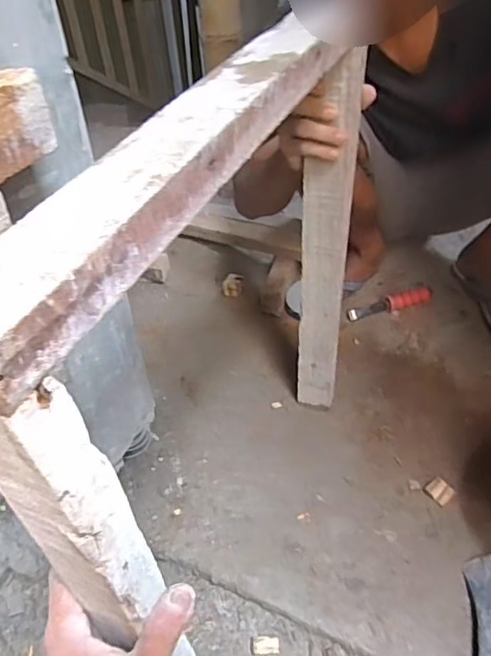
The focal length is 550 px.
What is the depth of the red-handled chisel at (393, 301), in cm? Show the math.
Edge pixels: (346, 317), (431, 291)
True size ~ 17.7 cm
Size in the image = sqrt((431 - 346)**2 + (317 - 291)**2) = 89 px
Depth = focal length * true size / size in the image = 550 * 17.7 / 89 = 109.4 cm
